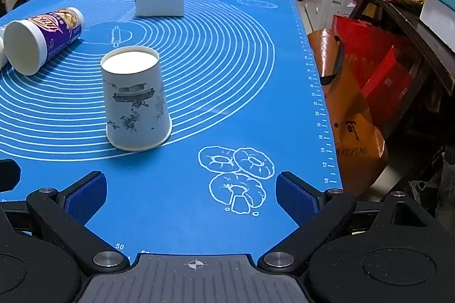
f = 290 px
> Seen from the camera, is the motion left or right when the hand shifts sideways from where the blue-printed cup at (31, 41) is to where the white cup at (139, 123) is?
right
> Which is horizontally closer to the right edge of the image, the white cup at (139, 123) or the blue-printed cup at (31, 41)?
the white cup
> If the items were numbered upward starting from the bottom of the picture, which of the blue-printed cup at (31, 41) or the white cup at (139, 123) gets the smaller number?
the white cup
